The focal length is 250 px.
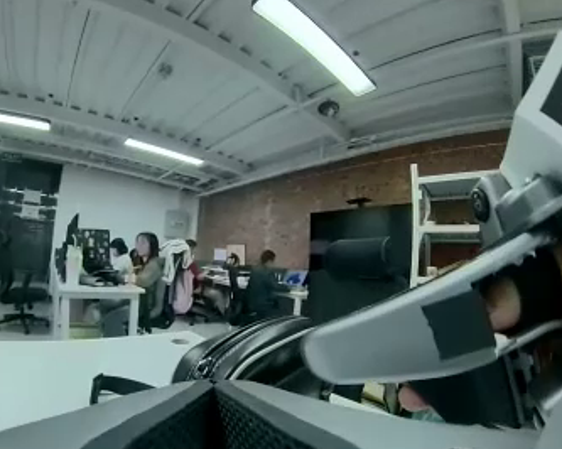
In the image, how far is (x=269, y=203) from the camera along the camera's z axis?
4.26 metres

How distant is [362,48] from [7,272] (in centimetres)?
417.5

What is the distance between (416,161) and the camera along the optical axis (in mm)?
2910

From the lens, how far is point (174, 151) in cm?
337.1

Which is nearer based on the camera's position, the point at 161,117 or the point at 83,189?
the point at 161,117

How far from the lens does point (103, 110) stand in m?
2.67

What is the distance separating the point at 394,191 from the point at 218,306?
9.691 ft

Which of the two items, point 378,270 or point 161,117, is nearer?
point 378,270

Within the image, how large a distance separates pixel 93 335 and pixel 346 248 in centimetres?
238.8

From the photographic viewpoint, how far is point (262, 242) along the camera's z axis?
4193 millimetres

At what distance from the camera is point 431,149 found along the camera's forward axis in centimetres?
281.2

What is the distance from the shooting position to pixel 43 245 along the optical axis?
9.577 feet

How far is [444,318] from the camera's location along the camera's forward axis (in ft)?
0.31

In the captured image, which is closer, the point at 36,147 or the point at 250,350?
the point at 250,350

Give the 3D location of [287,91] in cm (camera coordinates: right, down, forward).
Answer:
(10.9, -131.3, 248.7)

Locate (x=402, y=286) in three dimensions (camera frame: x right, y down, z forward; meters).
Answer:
(0.423, 0.200, 0.866)

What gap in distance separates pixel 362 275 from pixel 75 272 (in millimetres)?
1637

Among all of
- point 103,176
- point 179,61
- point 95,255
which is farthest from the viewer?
point 103,176

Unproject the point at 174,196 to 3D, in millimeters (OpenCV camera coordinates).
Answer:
(-2053, -590, 4729)

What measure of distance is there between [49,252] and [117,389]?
4332 mm

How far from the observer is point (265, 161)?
4.49 metres

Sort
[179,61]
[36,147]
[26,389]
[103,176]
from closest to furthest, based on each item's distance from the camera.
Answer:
[26,389], [179,61], [36,147], [103,176]

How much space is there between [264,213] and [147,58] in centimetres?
283.9
